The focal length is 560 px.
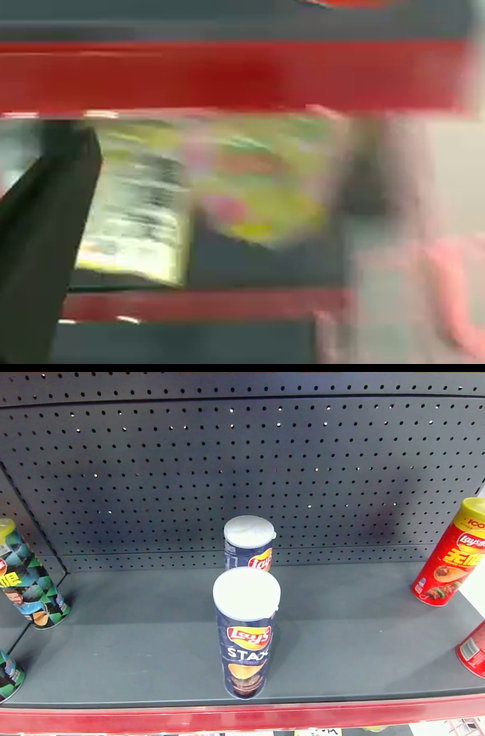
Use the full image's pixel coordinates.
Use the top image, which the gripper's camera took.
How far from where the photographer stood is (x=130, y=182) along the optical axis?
2.147ft

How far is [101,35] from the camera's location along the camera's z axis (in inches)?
10.13

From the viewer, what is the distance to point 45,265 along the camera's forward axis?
0.097m

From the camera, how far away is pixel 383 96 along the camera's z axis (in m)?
0.276

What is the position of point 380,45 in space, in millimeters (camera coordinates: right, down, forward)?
(64, -64, 259)

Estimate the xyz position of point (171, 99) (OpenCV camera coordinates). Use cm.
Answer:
(-3.4, -3.9, 26.9)

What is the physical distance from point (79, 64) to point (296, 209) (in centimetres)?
38.3

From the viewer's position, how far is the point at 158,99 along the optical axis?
0.269 m

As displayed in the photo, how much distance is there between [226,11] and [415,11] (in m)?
0.090

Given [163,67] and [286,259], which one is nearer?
[163,67]

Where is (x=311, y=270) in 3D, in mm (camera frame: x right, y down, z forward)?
(78, 101, 633)

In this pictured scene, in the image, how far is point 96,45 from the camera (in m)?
0.254

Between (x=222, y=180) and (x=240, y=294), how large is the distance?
143 mm

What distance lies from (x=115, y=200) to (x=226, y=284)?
0.157 meters

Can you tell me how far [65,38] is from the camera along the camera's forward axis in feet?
0.841

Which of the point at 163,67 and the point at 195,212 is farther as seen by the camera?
the point at 195,212

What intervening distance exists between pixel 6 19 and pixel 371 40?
16.9 cm

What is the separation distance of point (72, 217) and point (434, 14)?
0.701 ft

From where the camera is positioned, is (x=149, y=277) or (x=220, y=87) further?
(x=149, y=277)

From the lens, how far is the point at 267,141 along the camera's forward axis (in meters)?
0.528

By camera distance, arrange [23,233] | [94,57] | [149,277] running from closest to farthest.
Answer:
[23,233], [94,57], [149,277]

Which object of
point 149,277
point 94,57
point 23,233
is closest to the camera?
point 23,233

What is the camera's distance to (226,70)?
26.2cm
